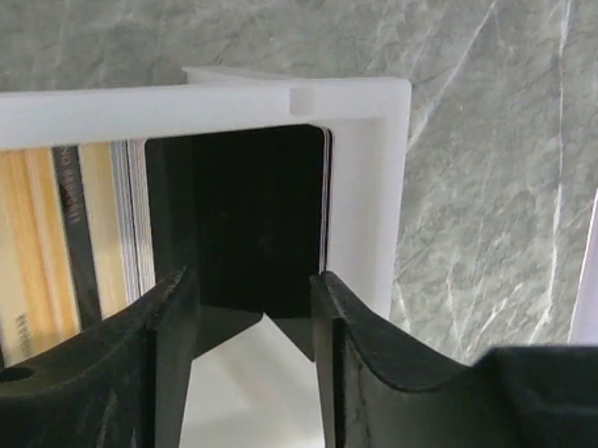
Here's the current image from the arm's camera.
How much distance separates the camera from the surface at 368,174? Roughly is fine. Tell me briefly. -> Estimated at 6 inches.
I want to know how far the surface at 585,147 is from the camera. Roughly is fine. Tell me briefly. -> Estimated at 13 inches.
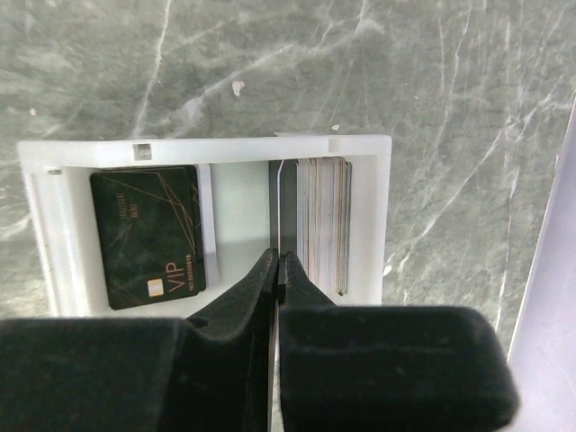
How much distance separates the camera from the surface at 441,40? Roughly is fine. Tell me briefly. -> Estimated at 11 inches.
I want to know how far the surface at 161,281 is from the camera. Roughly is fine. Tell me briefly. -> Estimated at 9 inches.
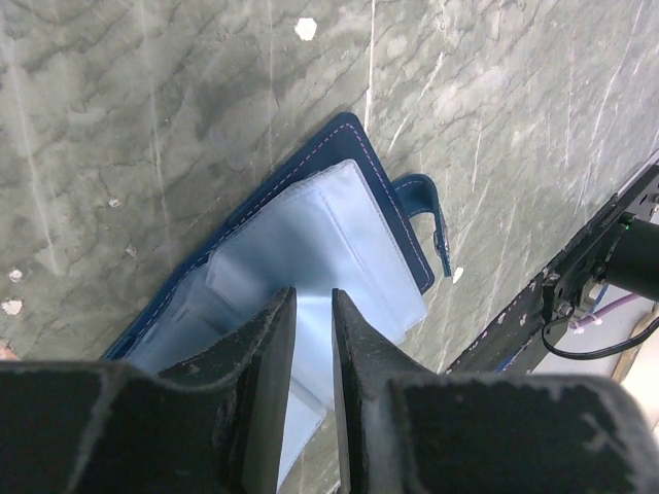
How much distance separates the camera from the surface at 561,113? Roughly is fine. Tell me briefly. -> Estimated at 9 inches.
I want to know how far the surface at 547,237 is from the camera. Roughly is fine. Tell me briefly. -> Estimated at 12 inches.
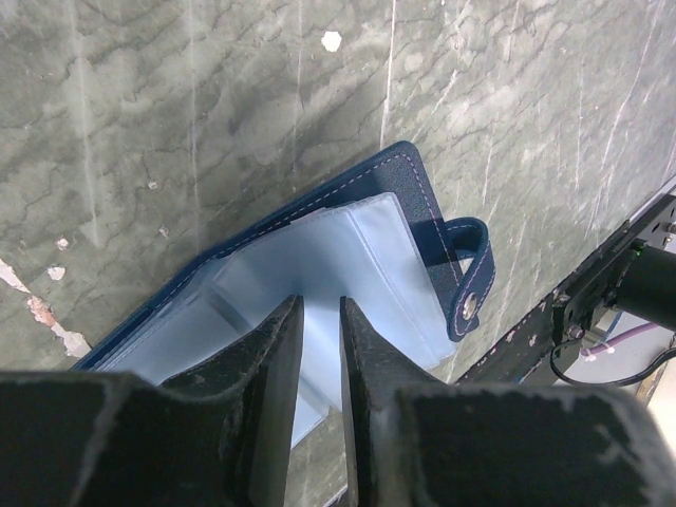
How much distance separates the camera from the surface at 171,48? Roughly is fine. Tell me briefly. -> Estimated at 4 inches.
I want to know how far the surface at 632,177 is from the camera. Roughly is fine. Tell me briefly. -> Estimated at 13 inches.
